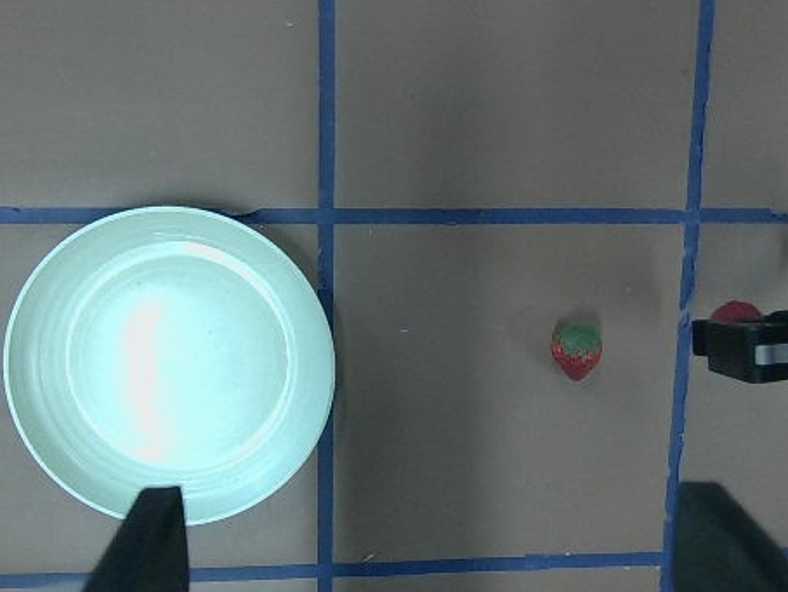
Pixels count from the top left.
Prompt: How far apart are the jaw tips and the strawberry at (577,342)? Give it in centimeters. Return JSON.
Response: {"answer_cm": 36.6}

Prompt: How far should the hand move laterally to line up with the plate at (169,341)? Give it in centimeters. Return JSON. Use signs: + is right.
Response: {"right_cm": -14.4}

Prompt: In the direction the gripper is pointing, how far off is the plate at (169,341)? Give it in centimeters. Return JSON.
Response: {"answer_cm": 33.9}

